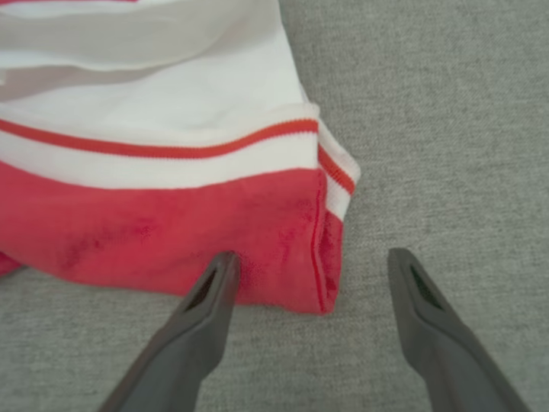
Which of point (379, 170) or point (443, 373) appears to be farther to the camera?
point (379, 170)

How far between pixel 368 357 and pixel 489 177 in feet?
0.22

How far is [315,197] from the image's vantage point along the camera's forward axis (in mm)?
99

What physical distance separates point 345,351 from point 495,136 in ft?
0.28

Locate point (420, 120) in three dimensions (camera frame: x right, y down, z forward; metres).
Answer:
(0.050, -0.029, 0.127)

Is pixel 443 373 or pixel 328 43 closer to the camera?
pixel 443 373

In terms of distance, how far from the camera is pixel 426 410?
0.09 metres

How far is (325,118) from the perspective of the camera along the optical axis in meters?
0.13

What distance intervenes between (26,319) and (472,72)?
6.64 inches

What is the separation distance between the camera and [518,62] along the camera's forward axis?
0.13 meters

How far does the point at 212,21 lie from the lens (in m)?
0.12

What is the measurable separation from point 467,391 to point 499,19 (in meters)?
0.14

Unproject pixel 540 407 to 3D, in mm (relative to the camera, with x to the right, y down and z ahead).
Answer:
(70, 53, 91)

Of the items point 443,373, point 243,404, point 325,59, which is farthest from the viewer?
point 325,59

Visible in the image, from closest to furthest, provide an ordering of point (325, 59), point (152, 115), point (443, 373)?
point (443, 373) → point (152, 115) → point (325, 59)

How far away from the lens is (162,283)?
0.11 meters

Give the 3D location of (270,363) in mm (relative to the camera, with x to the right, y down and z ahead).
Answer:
(-1, 44, 103)

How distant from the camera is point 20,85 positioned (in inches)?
5.12

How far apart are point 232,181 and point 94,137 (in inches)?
1.89

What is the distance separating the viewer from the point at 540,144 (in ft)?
0.39

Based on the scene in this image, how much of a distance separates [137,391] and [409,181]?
0.312 ft

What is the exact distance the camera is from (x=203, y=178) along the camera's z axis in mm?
110
